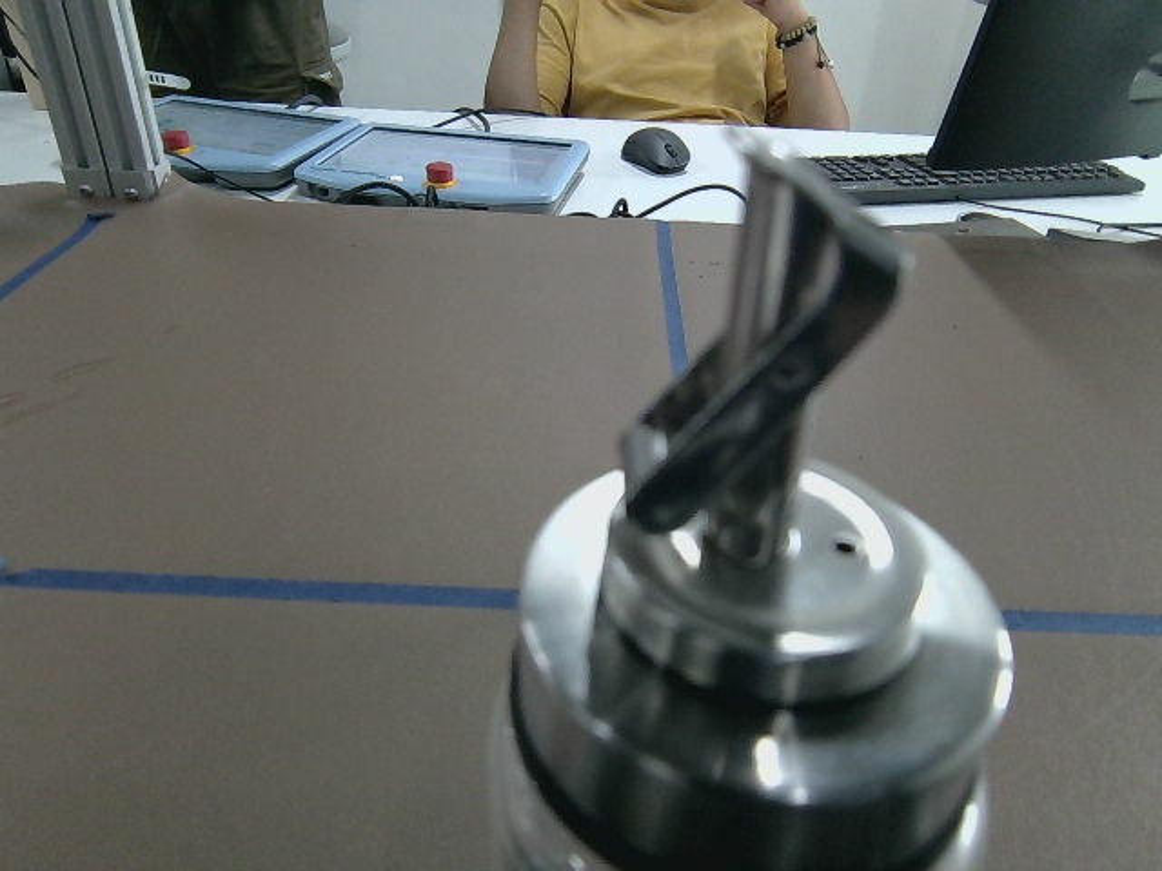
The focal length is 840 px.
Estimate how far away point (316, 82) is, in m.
1.574
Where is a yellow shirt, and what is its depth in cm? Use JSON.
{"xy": [614, 58], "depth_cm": 136.7}
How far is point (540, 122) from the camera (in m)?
1.209
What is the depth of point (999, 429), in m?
0.426
